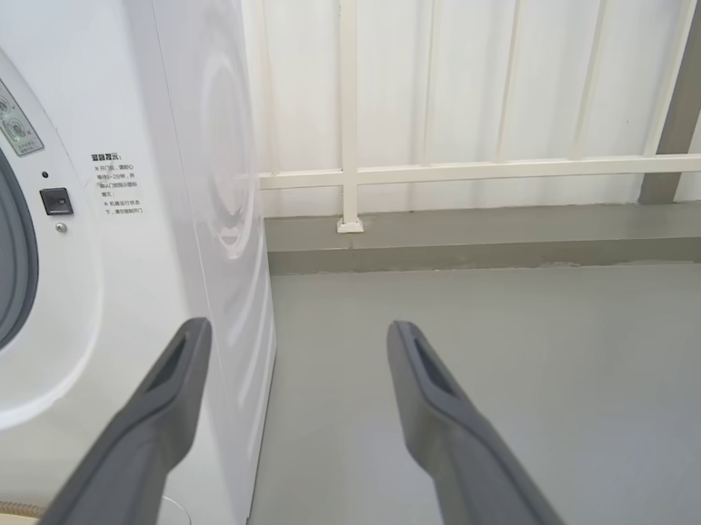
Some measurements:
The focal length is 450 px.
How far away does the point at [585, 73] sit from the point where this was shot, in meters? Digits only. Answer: 1.045
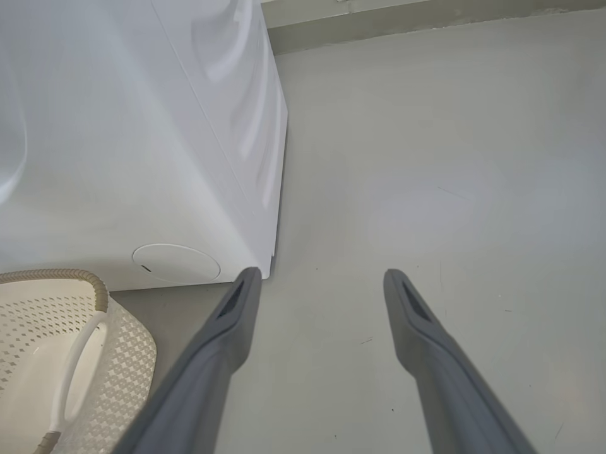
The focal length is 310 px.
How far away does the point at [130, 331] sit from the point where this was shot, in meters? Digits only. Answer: 0.345
